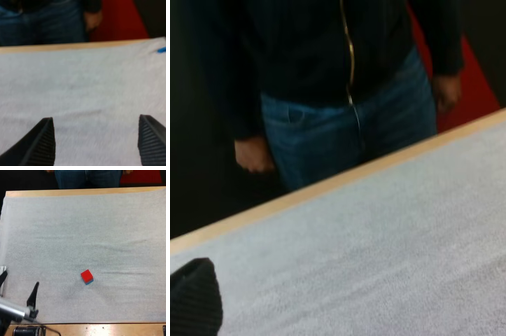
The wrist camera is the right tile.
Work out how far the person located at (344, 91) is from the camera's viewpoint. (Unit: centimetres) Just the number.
84.8
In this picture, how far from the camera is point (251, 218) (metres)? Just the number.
0.811
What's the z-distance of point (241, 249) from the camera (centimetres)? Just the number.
74.6
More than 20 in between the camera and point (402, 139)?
Yes.
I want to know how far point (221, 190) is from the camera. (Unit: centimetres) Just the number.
135.8
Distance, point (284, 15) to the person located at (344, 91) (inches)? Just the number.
7.3
